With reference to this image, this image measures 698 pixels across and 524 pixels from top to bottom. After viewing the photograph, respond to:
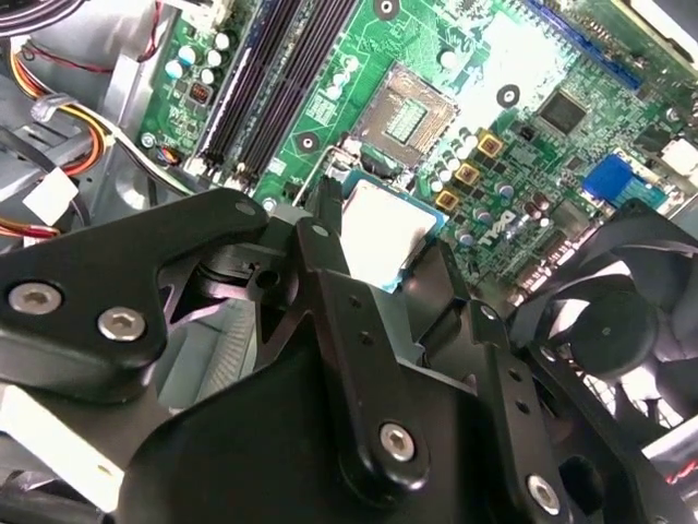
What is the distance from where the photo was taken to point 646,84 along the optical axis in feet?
0.658

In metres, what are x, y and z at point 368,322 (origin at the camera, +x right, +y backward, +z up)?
(0.004, -0.086, -0.013)

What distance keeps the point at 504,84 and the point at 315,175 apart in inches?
4.23

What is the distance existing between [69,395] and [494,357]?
8.2 cm

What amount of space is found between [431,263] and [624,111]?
15.5 cm

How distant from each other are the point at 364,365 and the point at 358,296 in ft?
0.065

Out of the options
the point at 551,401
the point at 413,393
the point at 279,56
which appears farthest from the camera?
the point at 279,56

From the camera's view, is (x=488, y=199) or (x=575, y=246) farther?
(x=488, y=199)

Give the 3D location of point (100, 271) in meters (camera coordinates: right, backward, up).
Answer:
(-0.042, -0.072, -0.002)

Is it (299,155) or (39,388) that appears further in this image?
(299,155)

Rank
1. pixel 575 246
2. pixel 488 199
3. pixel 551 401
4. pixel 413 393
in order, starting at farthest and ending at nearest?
pixel 488 199, pixel 575 246, pixel 551 401, pixel 413 393

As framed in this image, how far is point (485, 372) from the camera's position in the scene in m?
0.094

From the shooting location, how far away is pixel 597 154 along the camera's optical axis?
0.765 feet

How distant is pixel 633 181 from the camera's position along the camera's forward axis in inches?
8.29

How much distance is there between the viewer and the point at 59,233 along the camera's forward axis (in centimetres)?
21.5

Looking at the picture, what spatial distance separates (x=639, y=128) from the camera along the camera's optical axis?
0.739ft

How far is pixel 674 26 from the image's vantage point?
0.457ft

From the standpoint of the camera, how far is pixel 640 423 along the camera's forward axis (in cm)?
14.9

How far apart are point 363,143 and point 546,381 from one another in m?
0.156

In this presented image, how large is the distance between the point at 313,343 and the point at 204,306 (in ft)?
0.112

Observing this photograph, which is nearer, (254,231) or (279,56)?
(254,231)

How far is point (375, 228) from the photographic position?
153mm

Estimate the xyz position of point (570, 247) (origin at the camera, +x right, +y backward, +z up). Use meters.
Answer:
(0.133, -0.256, 0.007)
